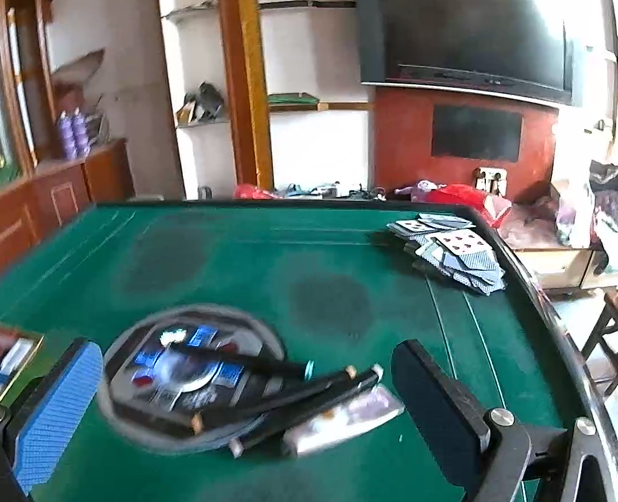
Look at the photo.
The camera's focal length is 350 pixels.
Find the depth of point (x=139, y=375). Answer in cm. 29.9cm.
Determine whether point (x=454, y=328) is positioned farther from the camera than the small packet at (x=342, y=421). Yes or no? Yes.
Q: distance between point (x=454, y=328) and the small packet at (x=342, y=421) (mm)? 183mm.
